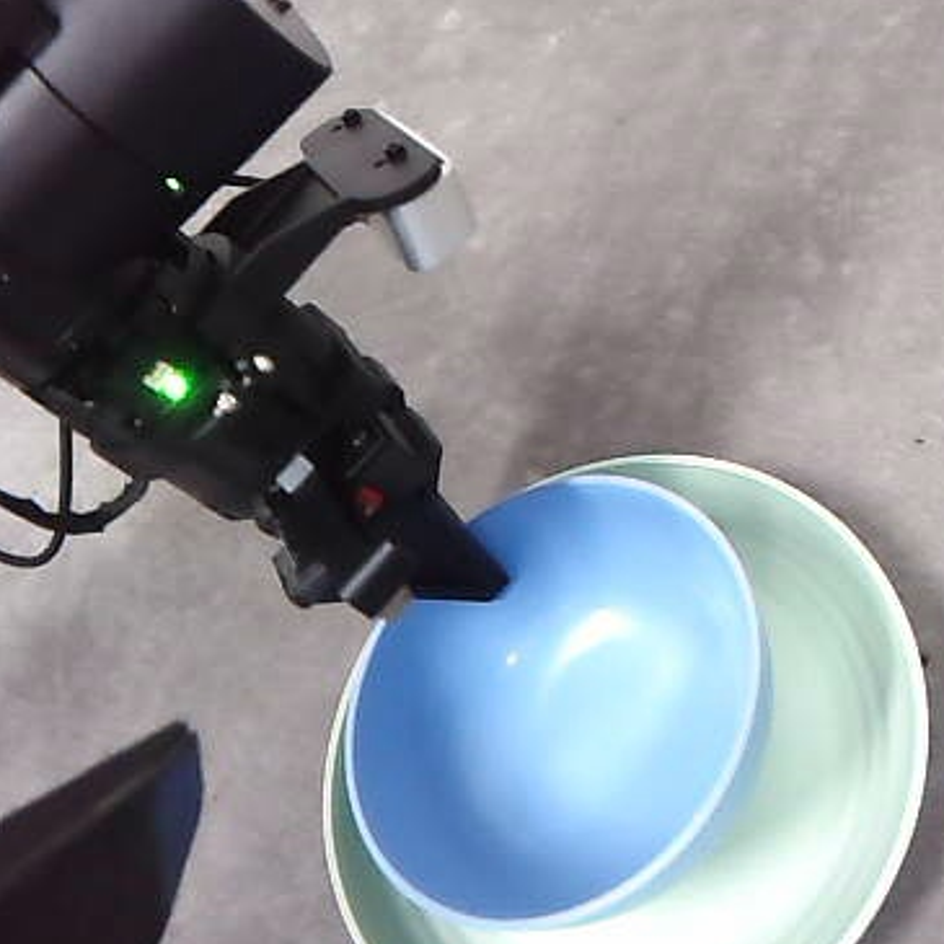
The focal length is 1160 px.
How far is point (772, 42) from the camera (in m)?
0.543
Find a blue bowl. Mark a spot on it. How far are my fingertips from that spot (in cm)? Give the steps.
Where the fingertips would meet: pixel (599, 757), depth ≈ 12.3 cm
Blue bowl: pixel (549, 738), depth ≈ 38.0 cm
Forward = object depth - fingertip depth = 38.0 - 12.3 = 25.7 cm
Right of the fingertips ≈ -1.4 cm
Down from the fingertips ≈ 5.6 cm
Straight-line distance = √(forward² + right² + down²) = √(25.7² + (-1.4)² + 5.6²) = 26.3 cm
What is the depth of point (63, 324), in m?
0.275
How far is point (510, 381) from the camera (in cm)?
49.1
